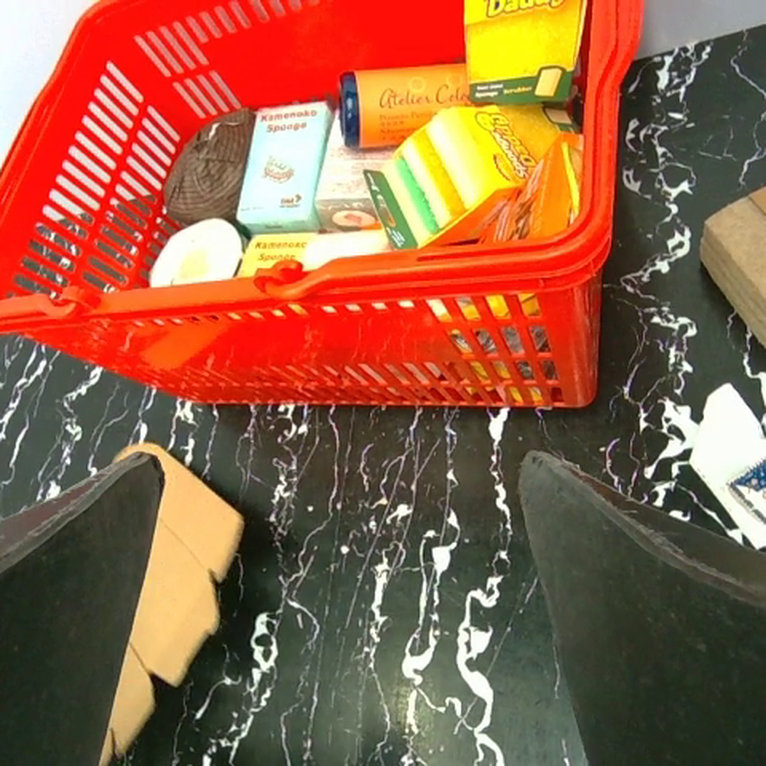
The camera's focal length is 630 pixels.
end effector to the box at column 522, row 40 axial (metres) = 0.35
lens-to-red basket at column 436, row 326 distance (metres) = 0.34
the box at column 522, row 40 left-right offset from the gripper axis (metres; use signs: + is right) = 0.12
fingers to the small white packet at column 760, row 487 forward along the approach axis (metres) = 0.12
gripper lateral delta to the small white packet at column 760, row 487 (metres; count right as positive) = 0.25
